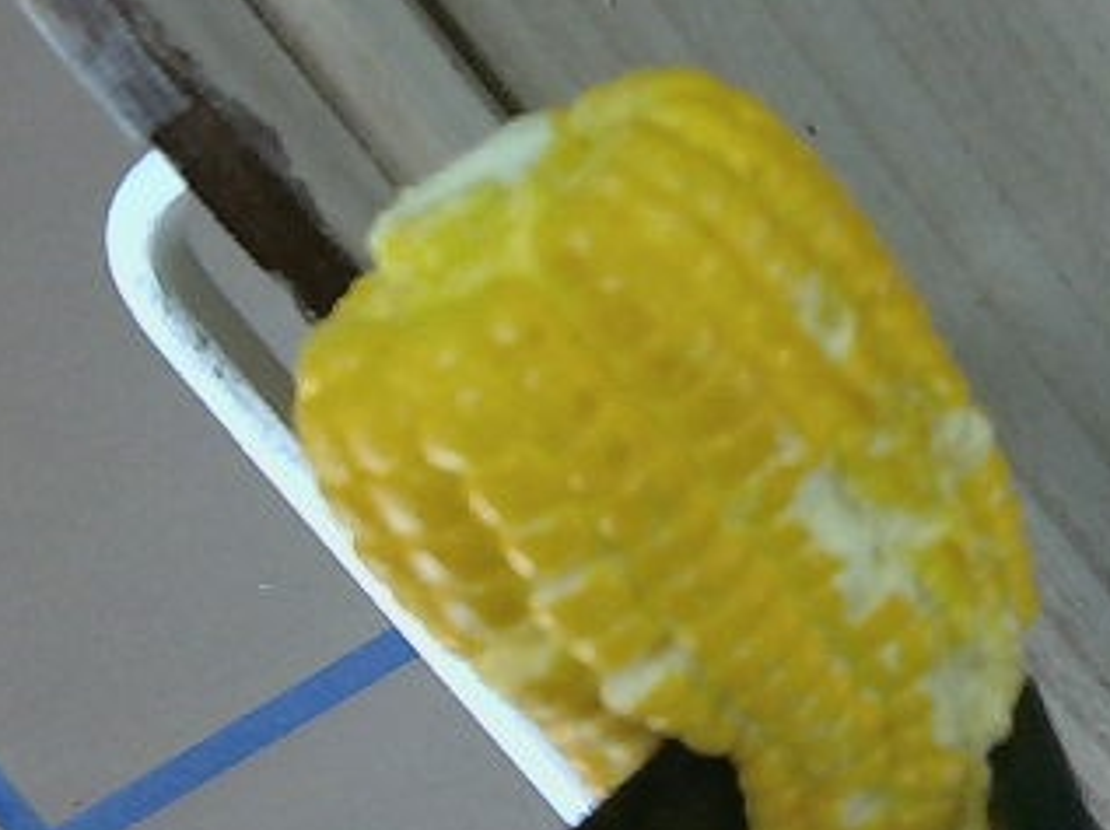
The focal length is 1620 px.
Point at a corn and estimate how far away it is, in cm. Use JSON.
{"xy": [642, 425], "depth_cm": 12.9}
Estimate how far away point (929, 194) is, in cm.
25.5
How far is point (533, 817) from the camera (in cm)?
41.6
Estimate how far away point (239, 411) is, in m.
0.229
